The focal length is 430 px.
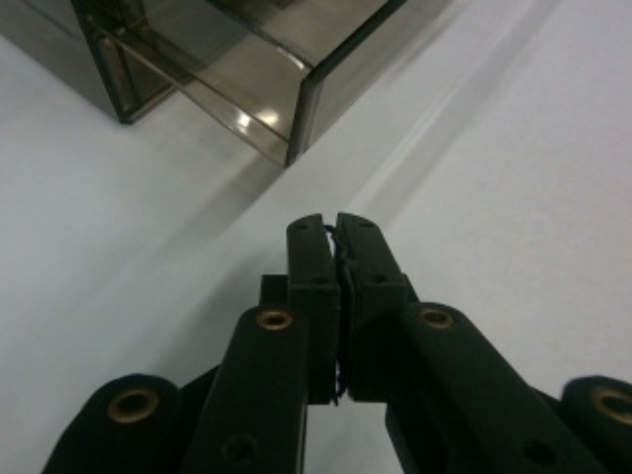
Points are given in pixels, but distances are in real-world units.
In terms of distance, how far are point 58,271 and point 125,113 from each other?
0.193 feet

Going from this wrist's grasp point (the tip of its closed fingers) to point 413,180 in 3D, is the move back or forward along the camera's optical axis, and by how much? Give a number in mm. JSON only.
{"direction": "forward", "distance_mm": 41}

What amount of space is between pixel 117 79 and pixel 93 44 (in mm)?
14

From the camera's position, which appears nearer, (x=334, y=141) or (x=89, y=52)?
(x=89, y=52)

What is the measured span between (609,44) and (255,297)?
19.8 centimetres

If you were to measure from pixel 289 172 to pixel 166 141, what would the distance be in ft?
0.148

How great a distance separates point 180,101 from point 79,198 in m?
0.052

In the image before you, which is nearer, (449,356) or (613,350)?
(449,356)

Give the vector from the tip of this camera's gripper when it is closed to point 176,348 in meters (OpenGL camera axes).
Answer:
(-0.041, -0.024, -0.004)

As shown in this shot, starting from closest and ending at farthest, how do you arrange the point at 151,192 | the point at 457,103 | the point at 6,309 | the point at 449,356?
the point at 449,356
the point at 6,309
the point at 151,192
the point at 457,103

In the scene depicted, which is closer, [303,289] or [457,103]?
[303,289]

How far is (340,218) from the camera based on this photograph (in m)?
0.101

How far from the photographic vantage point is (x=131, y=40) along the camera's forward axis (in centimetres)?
11.6

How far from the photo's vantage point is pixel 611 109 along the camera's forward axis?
7.19 inches

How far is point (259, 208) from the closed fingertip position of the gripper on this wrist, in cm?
3.9

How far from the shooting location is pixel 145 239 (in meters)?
0.131

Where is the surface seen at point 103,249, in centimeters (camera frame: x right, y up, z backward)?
(-6.6, -0.4, -12.8)

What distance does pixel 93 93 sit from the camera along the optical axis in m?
0.143

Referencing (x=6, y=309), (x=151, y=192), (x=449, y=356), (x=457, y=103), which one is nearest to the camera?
(x=449, y=356)

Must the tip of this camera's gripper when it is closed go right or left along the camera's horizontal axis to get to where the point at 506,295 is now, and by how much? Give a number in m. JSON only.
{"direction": "right", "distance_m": 0.058}

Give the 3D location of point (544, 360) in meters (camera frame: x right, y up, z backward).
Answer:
(0.067, -0.037, -0.131)

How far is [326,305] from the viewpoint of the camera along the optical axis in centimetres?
7.6

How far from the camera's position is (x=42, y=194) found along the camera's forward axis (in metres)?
0.133

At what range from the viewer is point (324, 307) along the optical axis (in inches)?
2.98

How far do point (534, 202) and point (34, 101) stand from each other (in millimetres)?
184

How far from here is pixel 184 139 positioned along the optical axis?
150mm

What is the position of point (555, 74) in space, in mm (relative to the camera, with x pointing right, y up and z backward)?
(102, 70, -189)
